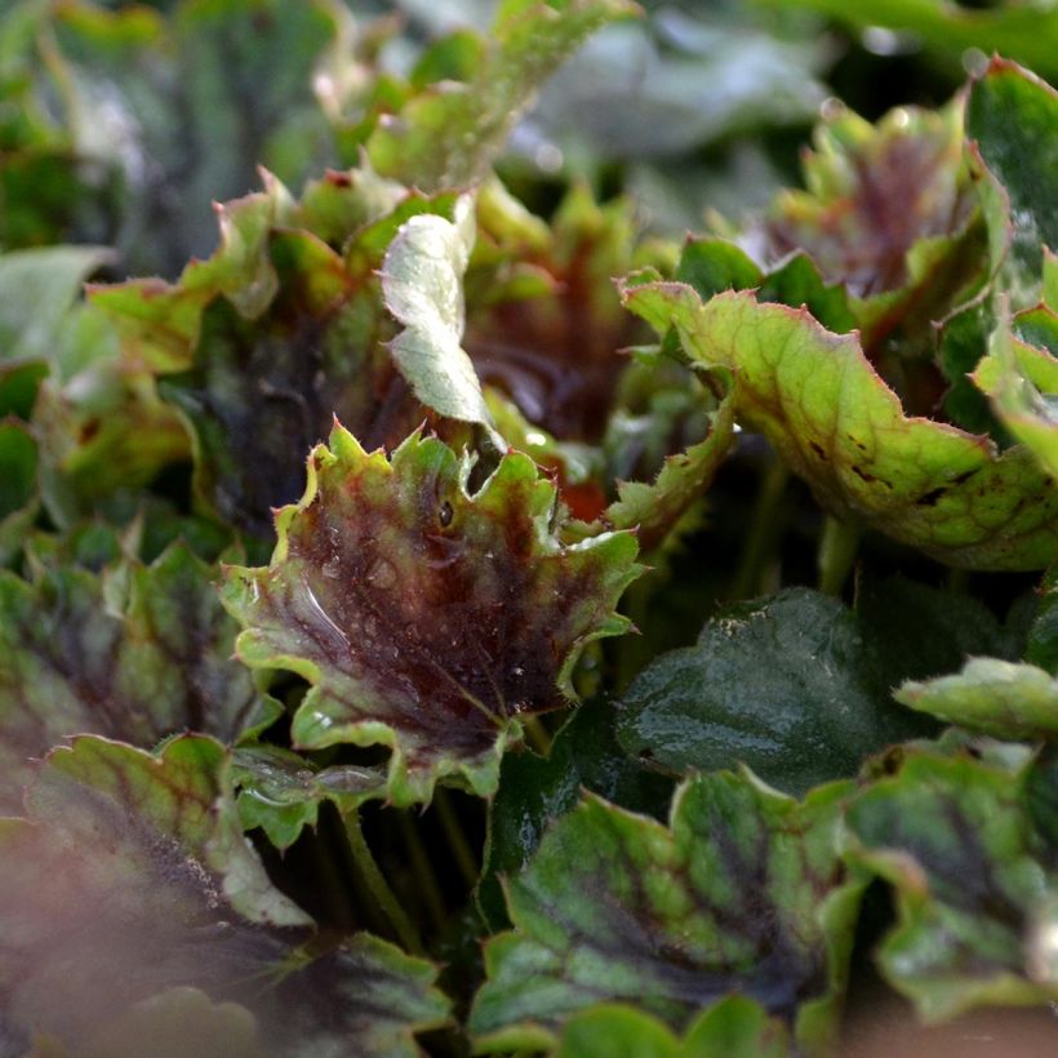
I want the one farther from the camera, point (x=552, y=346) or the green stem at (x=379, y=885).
Point (x=552, y=346), I'd say.
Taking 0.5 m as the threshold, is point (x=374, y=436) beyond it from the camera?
no
